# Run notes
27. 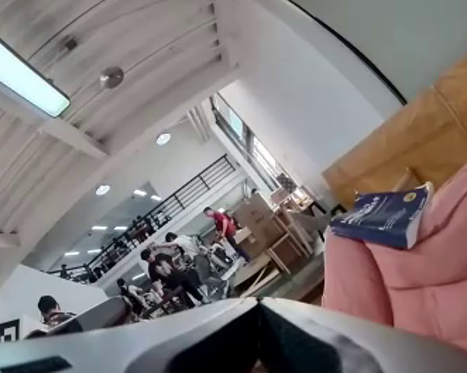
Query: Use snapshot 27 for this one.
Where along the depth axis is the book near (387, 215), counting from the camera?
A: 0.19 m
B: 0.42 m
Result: B: 0.42 m
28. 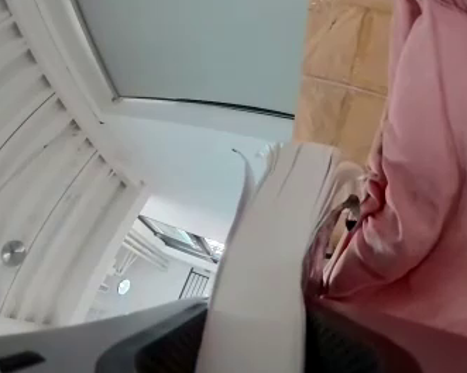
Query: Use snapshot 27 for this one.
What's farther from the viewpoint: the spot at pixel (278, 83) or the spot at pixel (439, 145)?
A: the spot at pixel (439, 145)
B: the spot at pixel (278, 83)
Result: B: the spot at pixel (278, 83)
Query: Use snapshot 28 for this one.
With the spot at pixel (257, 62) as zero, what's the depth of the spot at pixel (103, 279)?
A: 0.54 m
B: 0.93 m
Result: B: 0.93 m
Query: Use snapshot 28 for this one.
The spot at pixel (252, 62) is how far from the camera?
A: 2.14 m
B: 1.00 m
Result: B: 1.00 m
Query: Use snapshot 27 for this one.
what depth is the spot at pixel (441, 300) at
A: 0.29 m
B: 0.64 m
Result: A: 0.29 m
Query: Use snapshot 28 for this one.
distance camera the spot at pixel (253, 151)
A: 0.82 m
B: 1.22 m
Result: B: 1.22 m
